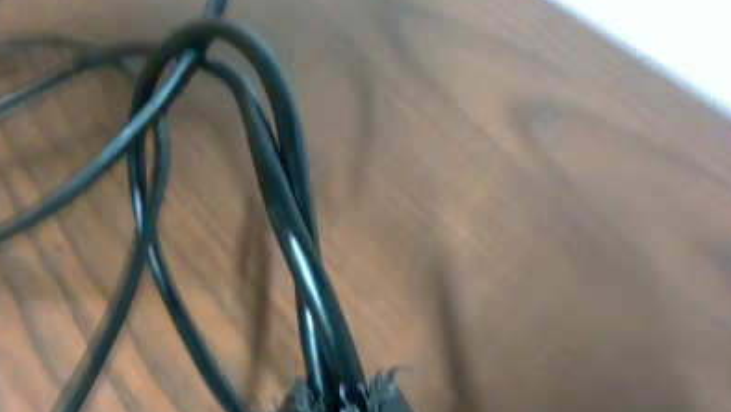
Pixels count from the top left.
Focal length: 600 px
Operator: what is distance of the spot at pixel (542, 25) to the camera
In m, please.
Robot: I'd estimate 0.328 meters.
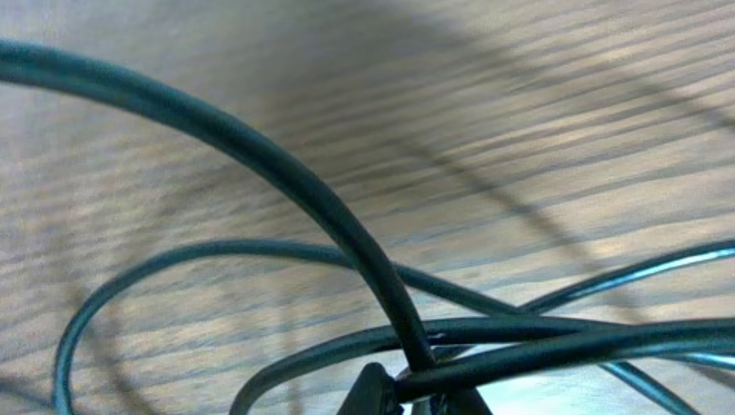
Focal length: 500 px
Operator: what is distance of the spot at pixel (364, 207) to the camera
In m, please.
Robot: I'd estimate 0.188 meters.
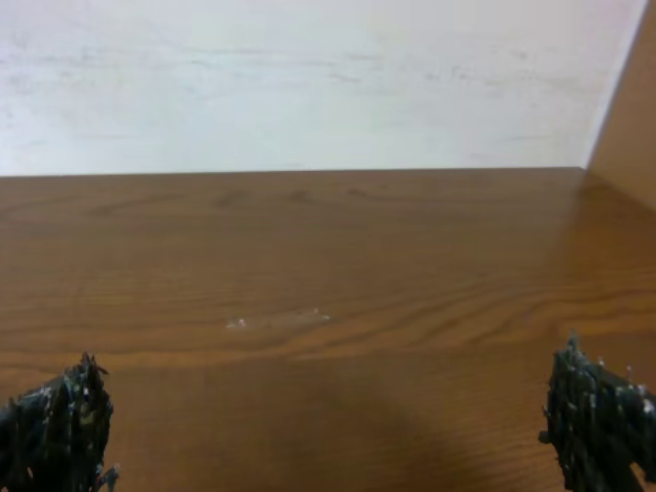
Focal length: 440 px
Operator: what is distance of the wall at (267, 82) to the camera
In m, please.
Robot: I'd estimate 0.551 meters.
